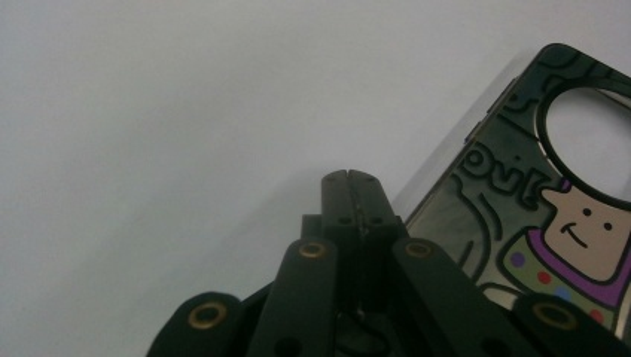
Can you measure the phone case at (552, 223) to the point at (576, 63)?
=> around 7.5 cm
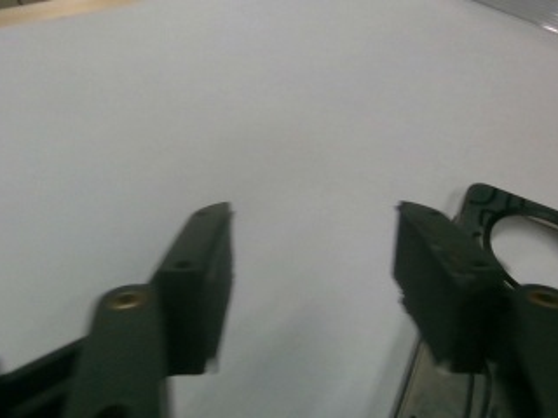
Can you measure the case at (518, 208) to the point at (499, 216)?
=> around 1.5 cm
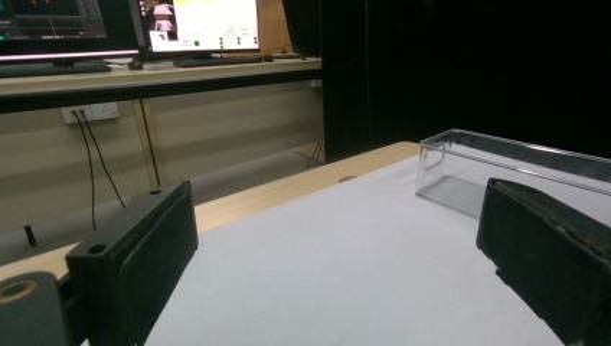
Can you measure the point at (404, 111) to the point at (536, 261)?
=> around 137.9 cm
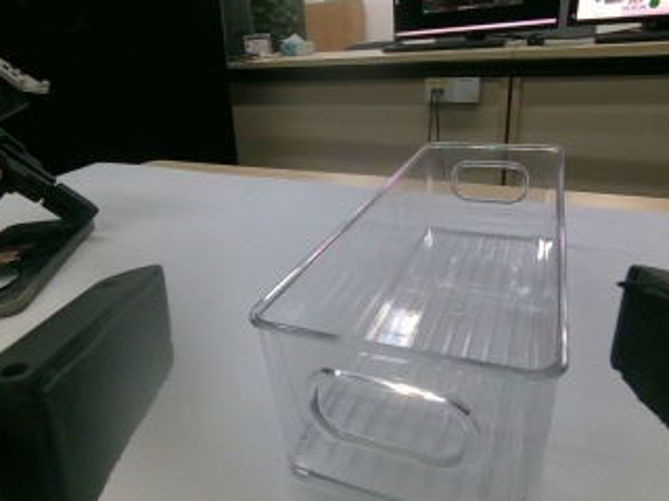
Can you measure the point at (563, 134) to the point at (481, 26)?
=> around 56.3 cm
